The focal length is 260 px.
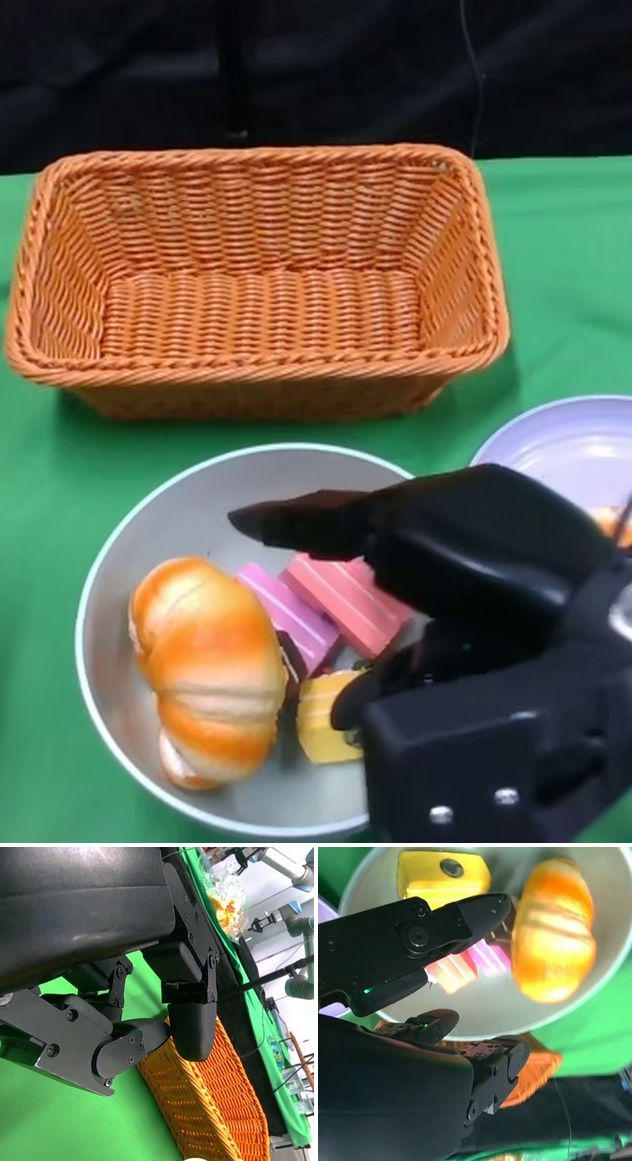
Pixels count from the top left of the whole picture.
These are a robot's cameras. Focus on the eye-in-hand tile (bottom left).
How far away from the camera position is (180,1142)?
333mm

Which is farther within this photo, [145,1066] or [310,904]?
[310,904]

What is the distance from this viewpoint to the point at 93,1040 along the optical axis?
92mm

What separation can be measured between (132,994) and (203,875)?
2.171 ft

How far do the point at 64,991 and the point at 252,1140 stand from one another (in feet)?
1.252

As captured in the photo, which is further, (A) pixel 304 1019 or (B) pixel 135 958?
(A) pixel 304 1019

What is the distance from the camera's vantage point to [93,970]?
13.2 centimetres

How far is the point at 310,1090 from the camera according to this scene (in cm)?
112.9

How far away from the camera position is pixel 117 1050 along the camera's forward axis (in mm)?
100

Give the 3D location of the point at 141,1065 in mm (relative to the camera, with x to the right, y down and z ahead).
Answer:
(-20, 78, 330)

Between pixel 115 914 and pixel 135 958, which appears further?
pixel 135 958

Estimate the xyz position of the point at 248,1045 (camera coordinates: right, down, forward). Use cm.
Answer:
(33.6, 15.3, 92.2)

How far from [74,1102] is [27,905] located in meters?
0.227

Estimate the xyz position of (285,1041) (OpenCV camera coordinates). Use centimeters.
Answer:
(72.3, 21.2, 138.4)

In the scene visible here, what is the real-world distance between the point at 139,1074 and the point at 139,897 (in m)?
0.294

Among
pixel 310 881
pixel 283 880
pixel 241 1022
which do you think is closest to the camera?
pixel 241 1022

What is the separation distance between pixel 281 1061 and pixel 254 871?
134.3 cm

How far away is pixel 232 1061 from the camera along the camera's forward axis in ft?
1.468

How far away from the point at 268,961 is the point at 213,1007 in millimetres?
1959

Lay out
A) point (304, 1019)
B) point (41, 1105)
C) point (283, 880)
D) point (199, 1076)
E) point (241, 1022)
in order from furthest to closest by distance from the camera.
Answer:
point (304, 1019) → point (283, 880) → point (241, 1022) → point (199, 1076) → point (41, 1105)

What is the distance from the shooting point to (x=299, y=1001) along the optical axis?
6.403 feet

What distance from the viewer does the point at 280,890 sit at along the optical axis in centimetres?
169.0

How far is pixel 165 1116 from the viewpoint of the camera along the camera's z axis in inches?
13.07
